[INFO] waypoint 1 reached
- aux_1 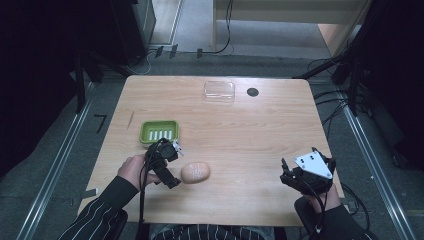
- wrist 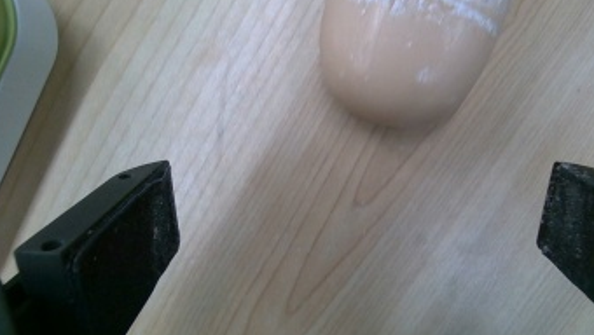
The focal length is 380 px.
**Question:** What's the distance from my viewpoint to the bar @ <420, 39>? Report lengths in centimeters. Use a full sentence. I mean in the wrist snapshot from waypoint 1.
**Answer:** The range from the camera to the bar @ <420, 39> is 11.2 centimetres.

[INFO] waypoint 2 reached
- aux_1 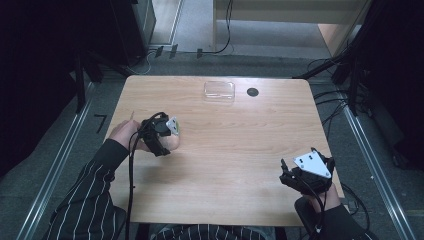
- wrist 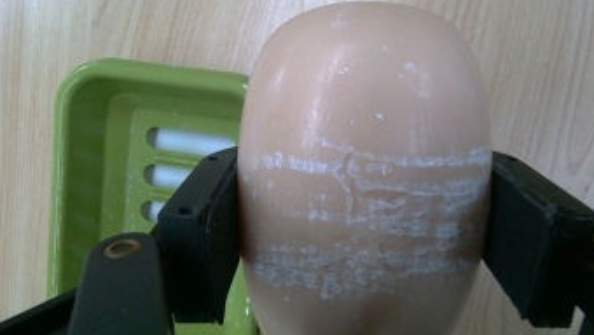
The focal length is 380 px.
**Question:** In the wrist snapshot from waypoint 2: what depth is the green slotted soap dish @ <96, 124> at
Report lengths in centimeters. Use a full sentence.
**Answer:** The camera's distance to the green slotted soap dish @ <96, 124> comes out to 17.5 centimetres.

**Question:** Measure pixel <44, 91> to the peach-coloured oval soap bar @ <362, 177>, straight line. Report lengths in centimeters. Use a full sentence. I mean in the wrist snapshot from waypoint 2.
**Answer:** In the real scene, pixel <44, 91> and the peach-coloured oval soap bar @ <362, 177> are separated by 19.4 centimetres, point to point.

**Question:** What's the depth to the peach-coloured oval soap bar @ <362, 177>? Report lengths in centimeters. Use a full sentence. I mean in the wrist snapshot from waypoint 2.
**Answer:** The camera's distance to the peach-coloured oval soap bar @ <362, 177> comes out to 6.8 centimetres.

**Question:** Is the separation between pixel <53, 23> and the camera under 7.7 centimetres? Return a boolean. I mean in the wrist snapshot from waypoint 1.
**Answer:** False

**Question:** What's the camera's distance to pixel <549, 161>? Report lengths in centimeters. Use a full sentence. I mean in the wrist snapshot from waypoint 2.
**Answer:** Pixel <549, 161> is at a depth of 15.5 centimetres.

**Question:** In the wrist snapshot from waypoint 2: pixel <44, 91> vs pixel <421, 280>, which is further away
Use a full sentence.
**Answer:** Of pixel <44, 91> and pixel <421, 280>, the one with the larger depth is pixel <44, 91>.

